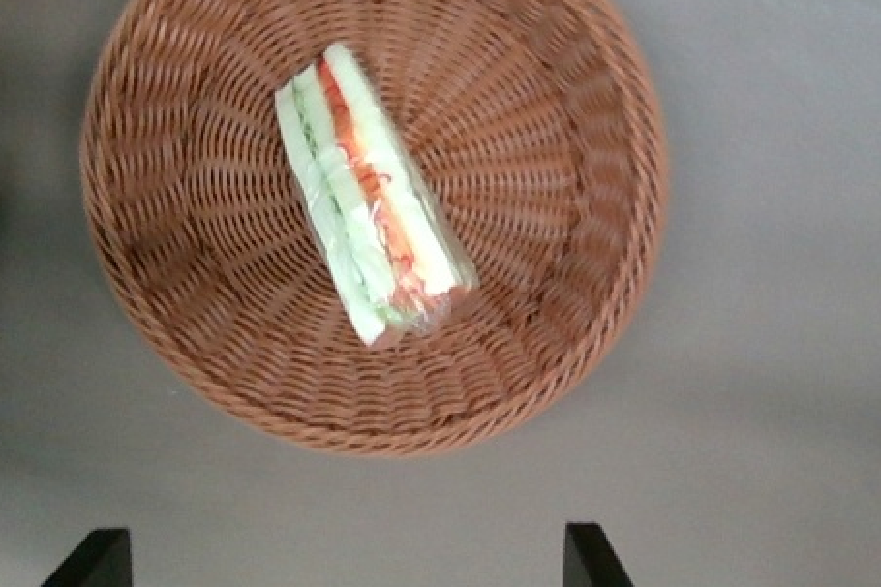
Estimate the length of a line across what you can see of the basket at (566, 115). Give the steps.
Physical size: about 29.1 cm
Edge pixels: (142, 331), (609, 4)
Size in the image = sqrt((609 - 142)^2 + (331 - 4)^2) = 570 px
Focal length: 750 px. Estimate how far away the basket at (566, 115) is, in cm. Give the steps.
Distance = focal length * physical size / size in the image = 750 * 29.1 / 570 = 38.3 cm
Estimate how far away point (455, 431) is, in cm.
40.6
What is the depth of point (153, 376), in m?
0.46
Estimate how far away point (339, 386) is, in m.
0.43
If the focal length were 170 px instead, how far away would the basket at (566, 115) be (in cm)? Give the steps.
Distance = focal length * physical size / size in the image = 170 * 29.1 / 570 = 8.7 cm
